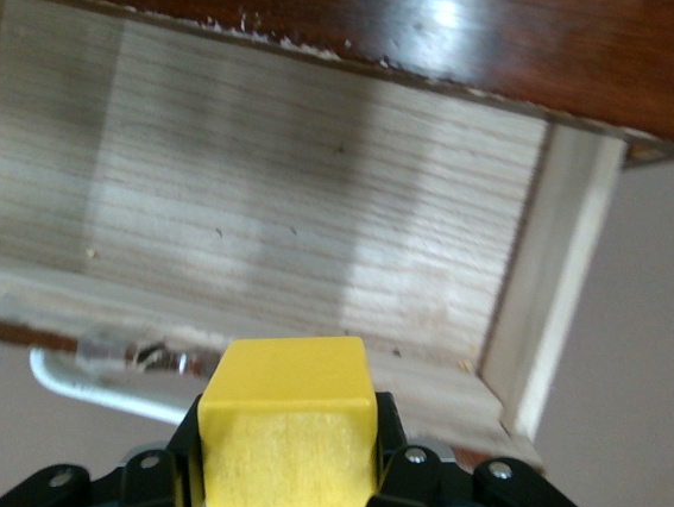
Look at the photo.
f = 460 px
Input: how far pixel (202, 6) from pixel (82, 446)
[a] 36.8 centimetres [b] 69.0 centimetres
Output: a
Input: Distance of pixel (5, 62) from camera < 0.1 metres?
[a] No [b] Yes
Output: a
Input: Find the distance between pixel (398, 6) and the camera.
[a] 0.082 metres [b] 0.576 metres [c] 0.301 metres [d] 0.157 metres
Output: d
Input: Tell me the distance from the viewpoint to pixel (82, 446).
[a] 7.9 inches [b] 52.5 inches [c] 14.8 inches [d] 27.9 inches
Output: c
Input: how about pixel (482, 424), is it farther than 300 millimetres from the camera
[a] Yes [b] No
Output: b
